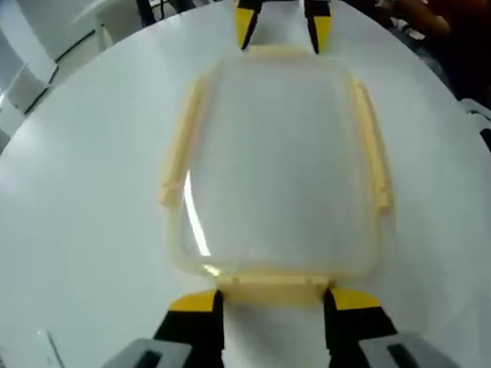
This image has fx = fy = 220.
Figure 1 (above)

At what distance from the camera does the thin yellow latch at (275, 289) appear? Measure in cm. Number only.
11.0
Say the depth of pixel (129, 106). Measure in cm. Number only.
20.1
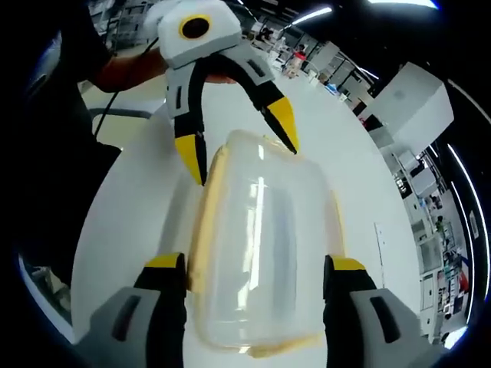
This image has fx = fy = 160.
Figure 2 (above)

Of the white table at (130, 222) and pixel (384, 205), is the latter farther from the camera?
Yes
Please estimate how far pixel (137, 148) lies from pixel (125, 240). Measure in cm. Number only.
13.0
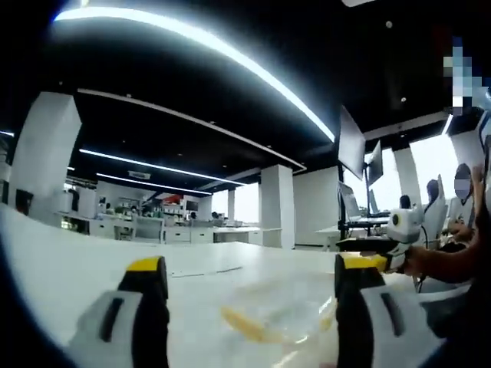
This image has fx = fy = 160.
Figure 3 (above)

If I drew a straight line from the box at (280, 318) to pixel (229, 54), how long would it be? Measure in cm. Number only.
198.3
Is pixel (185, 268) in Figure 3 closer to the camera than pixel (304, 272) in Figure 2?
No
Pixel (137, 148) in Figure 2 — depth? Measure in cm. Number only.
18.3
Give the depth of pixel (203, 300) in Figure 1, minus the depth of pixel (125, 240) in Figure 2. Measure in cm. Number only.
-3.5
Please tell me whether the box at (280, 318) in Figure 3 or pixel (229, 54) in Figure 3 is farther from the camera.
pixel (229, 54) in Figure 3
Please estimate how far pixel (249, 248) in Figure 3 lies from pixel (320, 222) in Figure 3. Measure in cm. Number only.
451.7
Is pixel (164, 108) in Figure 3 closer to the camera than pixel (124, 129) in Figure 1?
No
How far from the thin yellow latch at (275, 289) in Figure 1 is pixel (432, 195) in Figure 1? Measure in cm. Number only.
14.4
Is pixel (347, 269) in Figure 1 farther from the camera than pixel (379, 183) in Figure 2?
No
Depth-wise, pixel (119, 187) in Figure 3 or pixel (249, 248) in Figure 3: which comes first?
pixel (249, 248) in Figure 3
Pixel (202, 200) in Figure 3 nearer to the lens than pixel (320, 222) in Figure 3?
No
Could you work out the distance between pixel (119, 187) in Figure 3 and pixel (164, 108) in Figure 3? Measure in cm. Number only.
549.4
